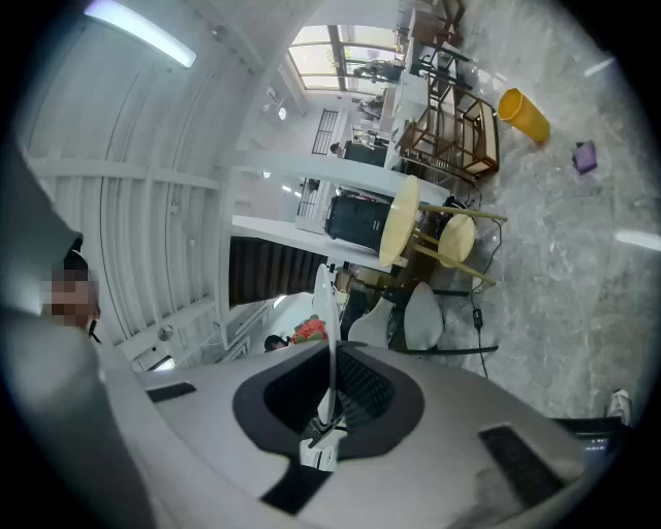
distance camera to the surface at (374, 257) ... 1.7 metres
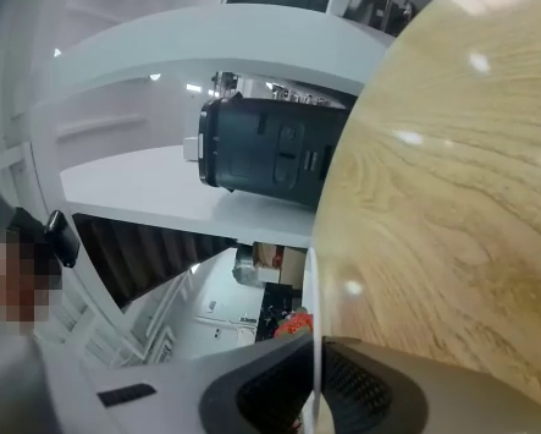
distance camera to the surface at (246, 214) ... 1.1 metres
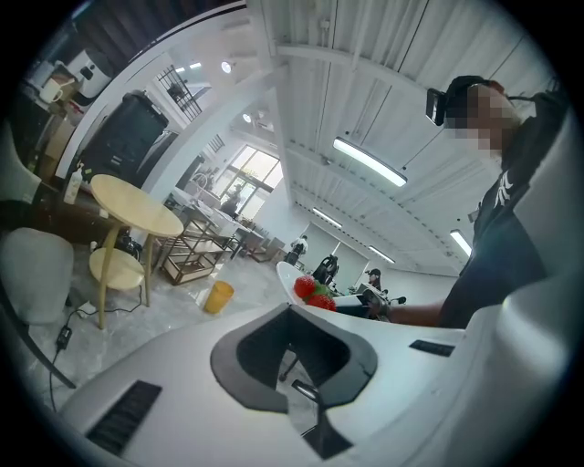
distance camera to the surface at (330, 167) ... 2.3 metres
